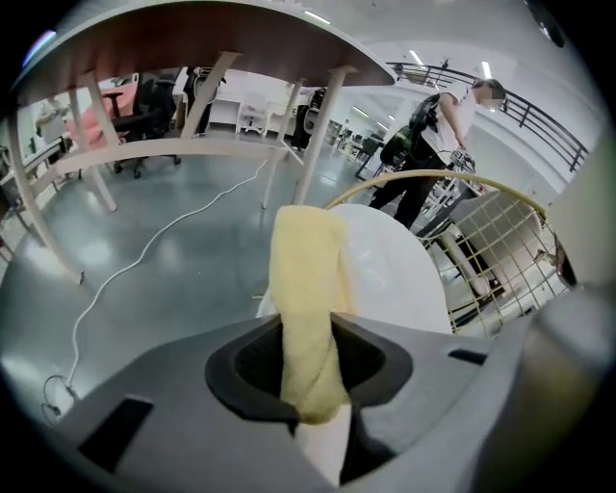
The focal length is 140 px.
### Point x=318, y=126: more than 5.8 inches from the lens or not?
yes

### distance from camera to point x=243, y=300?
around 19.3 inches

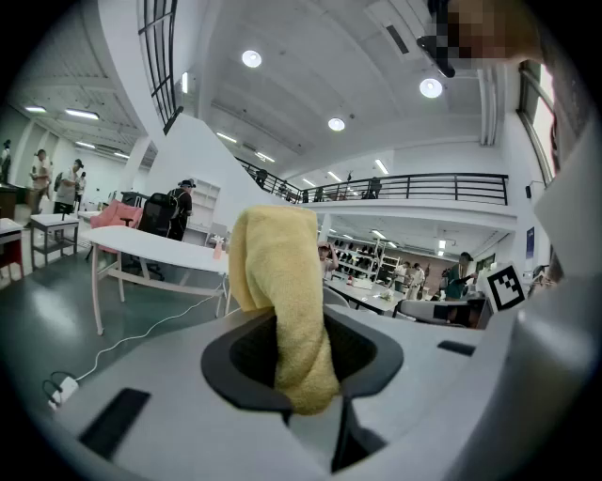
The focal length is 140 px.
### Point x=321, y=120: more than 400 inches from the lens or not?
no

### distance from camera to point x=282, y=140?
around 245.8 inches

